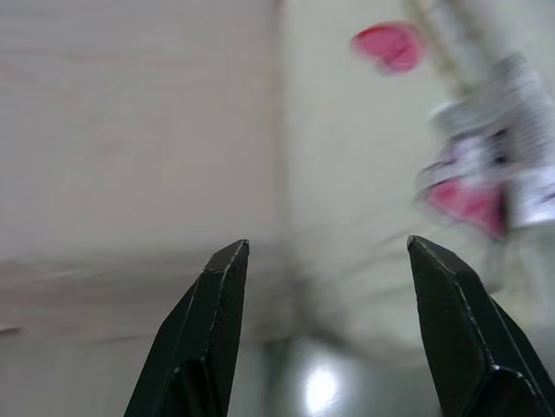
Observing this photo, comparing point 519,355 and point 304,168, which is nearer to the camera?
point 519,355

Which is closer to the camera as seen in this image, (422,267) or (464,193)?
(422,267)

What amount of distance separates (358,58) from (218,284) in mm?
362

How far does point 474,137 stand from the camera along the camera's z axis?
31.7 centimetres

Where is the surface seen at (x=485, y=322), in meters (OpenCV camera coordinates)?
(0.041, 0.023, 0.073)

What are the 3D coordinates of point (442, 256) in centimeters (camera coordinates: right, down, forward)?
(4.2, 1.2, 9.5)

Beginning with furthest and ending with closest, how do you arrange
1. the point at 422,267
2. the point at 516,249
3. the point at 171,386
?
the point at 516,249 > the point at 422,267 > the point at 171,386

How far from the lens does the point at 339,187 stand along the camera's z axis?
357mm

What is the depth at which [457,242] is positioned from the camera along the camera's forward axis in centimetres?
30.6

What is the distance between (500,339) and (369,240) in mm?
270

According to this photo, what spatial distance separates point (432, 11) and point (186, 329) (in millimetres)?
432

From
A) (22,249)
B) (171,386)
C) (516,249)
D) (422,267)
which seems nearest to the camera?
(171,386)

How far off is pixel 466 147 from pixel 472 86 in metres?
0.069

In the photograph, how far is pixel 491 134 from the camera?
31.7cm

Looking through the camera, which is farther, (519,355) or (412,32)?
(412,32)

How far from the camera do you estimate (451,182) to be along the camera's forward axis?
30.8 centimetres

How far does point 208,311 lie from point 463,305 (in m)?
0.053

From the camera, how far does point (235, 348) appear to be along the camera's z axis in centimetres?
9.4

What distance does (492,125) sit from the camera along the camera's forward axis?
32.0cm

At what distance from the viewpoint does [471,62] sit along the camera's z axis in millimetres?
353

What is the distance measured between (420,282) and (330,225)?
0.251m

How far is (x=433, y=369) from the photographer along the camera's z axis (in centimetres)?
8.9

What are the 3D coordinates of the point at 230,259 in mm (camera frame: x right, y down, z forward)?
(-12, 13, 94)
